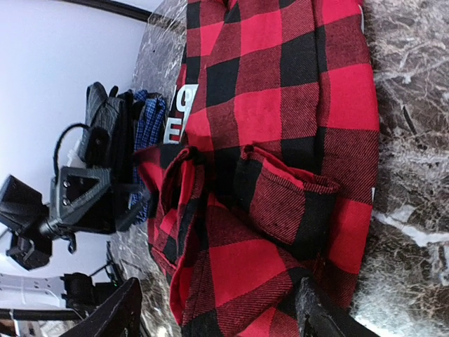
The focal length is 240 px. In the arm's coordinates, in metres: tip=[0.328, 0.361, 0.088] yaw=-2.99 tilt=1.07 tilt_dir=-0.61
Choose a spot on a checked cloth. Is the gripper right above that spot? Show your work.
Checked cloth: at (264, 205)
Spot straight below the gripper: (251, 283)
Gap right in the picture ~ -0.012 m (as if seen from straight overhead; perspective puts the point's pixel right of the landing spot)
Gap up in the picture ~ 0.038 m
Picture right, in the arm's axes = (cos(yaw), sin(yaw)) = (cos(-2.99), sin(-2.99)) = (-0.989, -0.151)
Picture up, in the arm's axes = (-sin(yaw), cos(yaw)) = (0.151, -0.989)
Move = gap right * picture right + gap up * picture up = -0.012 * (-0.989, -0.151) + 0.038 * (0.151, -0.989) = (0.018, -0.036) m
Goal = tip + move = (0.328, 0.361) + (0.018, -0.036) = (0.346, 0.325) m
Length of the move = sqrt(0.018**2 + (-0.036)**2) = 0.040 m
Lined up (within 0.02 m)? 0.040 >= 0.02, so no
